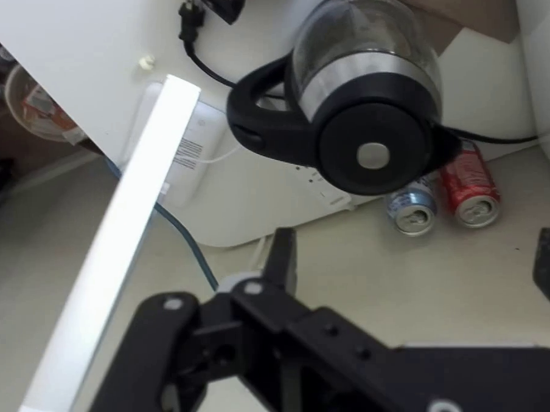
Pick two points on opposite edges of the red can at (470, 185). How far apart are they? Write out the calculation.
Actual size ≈ 6.2 cm
Edges: (444, 197), (491, 176)
Size in pixels = √((491 - 444)² + (197 - 176)²) = 51 px
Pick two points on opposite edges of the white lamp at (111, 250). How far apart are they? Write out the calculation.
Actual size ≈ 3.7 cm
Edges: (92, 242), (133, 259)
Size in pixels = √((133 - 92)² + (259 - 242)²) = 44 px
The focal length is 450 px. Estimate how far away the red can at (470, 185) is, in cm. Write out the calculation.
Depth = focal length · actual size / size in pixels = 450 · 6.2 / 51 = 54.7 cm
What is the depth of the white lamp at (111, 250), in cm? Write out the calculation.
Depth = focal length · actual size / size in pixels = 450 · 3.7 / 44 = 37.8 cm
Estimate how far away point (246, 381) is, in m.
0.114
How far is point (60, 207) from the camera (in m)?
1.245
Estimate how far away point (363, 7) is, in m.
0.457
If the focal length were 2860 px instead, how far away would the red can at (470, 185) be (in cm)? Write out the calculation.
Depth = focal length · actual size / size in pixels = 2860 · 6.2 / 51 = 347.7 cm
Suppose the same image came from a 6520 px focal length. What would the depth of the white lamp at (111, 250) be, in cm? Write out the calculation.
Depth = focal length · actual size / size in pixels = 6520 · 3.7 / 44 = 548.3 cm
